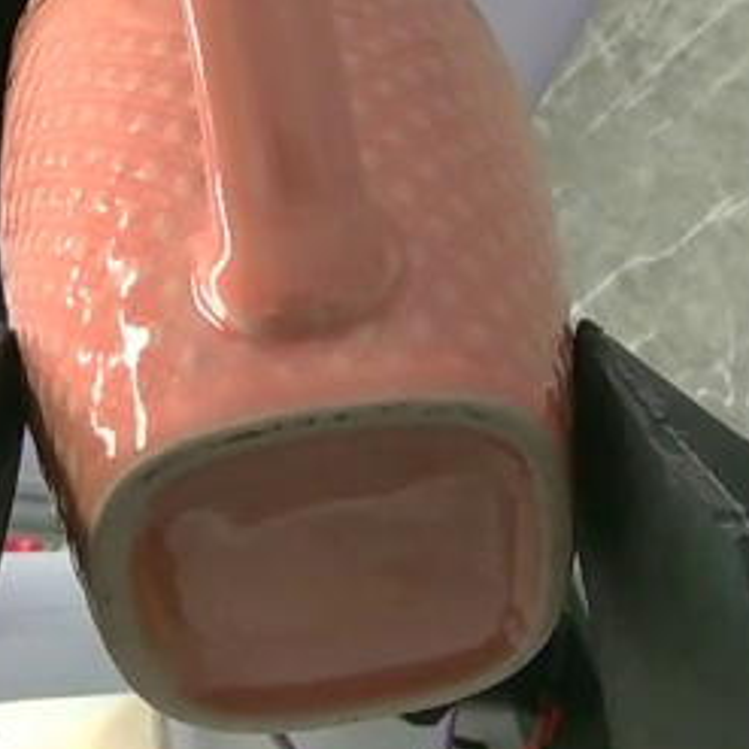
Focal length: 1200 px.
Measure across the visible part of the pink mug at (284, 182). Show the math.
Actual size ≈ 6.5 cm
Edges: (1, 230), (531, 142)
Size in pixels = √((531 - 1)² + (230 - 142)²) = 537 px
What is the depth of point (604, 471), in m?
0.118
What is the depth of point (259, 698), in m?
0.136
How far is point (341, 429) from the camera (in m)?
0.113
